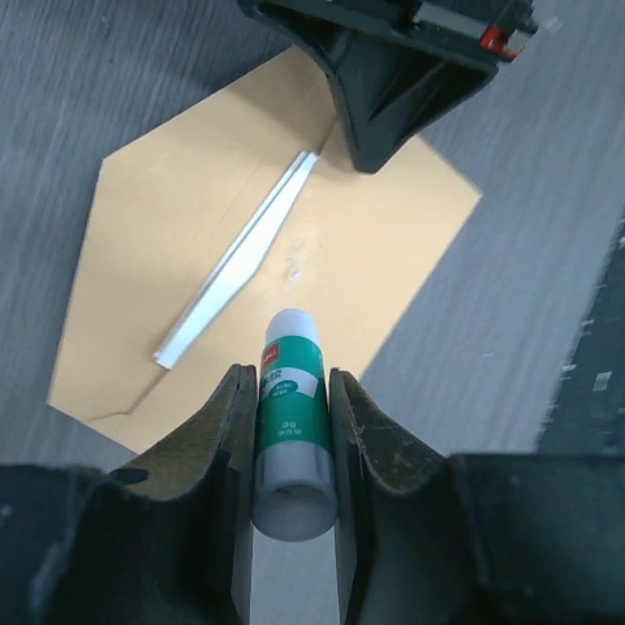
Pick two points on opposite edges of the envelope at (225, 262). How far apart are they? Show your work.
Physical size: about 16.5 cm
Edge pixels: (99, 176), (370, 360)
Apparent size = sqrt((370 - 99)^2 + (360 - 176)^2) = 328 px
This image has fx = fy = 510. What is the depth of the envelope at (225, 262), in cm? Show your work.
Distance = focal length * physical size / apparent size = 510 * 16.5 / 328 = 25.7 cm
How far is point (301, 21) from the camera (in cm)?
15.9
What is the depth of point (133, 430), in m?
0.26
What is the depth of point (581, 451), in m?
0.33
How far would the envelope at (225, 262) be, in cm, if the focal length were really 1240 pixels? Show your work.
Distance = focal length * physical size / apparent size = 1240 * 16.5 / 328 = 62.4 cm
